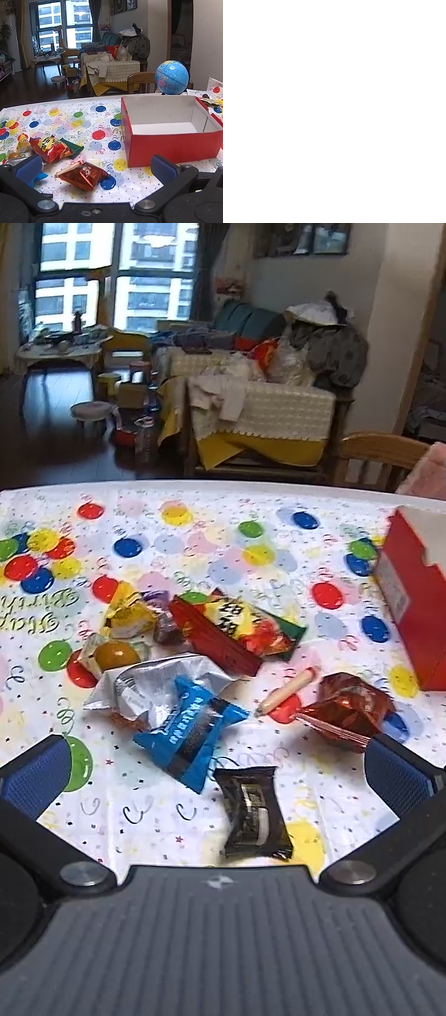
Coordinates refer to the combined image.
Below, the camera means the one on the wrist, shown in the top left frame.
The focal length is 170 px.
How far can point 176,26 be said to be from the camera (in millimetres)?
4591

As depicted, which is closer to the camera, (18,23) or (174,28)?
(18,23)

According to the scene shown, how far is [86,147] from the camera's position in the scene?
1.618ft

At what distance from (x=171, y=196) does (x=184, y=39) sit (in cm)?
569.0

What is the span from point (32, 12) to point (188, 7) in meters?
4.56

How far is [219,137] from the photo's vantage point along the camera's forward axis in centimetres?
39.3

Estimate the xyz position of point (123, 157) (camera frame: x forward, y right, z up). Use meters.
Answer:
(0.458, 0.033, -0.127)

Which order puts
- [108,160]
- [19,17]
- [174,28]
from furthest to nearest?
1. [174,28]
2. [19,17]
3. [108,160]

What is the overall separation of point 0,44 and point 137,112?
4.61 metres

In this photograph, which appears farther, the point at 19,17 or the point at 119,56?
the point at 19,17

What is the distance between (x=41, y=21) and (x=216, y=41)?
4840mm

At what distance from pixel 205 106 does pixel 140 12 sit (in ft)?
7.38

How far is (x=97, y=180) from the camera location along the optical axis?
357 millimetres

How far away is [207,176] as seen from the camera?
0.262 ft

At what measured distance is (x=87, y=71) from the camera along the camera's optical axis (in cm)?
217.6

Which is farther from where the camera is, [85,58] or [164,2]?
[85,58]

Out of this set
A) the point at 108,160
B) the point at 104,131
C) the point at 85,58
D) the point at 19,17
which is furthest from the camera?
the point at 19,17

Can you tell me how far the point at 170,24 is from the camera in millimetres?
2073

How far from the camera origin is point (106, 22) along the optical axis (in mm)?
4432

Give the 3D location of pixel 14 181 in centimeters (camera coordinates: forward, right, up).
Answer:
(6.6, -4.5, -3.3)

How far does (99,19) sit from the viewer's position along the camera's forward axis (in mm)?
4424

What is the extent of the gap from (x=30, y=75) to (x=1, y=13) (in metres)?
2.16

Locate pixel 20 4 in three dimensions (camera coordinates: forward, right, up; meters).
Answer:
(3.631, -2.496, 3.087)
